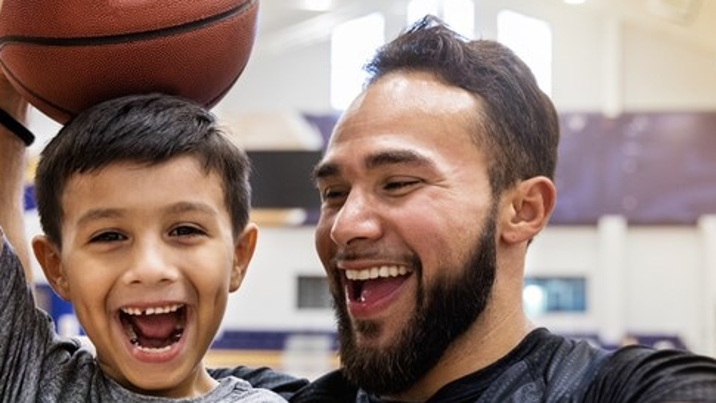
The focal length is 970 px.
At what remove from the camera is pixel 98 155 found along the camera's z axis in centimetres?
114

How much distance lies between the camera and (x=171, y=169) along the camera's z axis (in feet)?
3.75

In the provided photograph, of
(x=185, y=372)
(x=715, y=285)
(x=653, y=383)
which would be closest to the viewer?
(x=653, y=383)

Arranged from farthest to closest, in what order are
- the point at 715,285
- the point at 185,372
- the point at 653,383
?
the point at 715,285, the point at 185,372, the point at 653,383

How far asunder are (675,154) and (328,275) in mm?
11308

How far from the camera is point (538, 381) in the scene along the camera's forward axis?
1187 millimetres

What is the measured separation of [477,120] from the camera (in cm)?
133

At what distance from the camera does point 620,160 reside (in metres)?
12.0

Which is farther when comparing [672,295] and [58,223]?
[672,295]

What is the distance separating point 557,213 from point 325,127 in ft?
9.97

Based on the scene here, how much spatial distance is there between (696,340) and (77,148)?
1154 cm

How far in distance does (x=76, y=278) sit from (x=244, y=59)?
0.44 metres

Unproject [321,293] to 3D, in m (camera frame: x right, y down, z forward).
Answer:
(-0.47, 1.16, 12.26)

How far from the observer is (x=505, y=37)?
12.6 metres

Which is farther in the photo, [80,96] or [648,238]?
[648,238]

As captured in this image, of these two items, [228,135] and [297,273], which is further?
[297,273]

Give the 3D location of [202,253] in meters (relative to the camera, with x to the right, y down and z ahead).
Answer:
(-0.18, 0.06, 1.14)

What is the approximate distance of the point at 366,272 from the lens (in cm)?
133

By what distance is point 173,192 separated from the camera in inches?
44.6

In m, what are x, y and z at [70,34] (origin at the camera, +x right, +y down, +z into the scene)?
(-0.36, -0.21, 1.21)

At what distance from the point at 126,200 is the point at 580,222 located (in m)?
11.4

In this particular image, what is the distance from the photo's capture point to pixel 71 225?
3.75 feet

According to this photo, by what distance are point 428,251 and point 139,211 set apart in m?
0.39
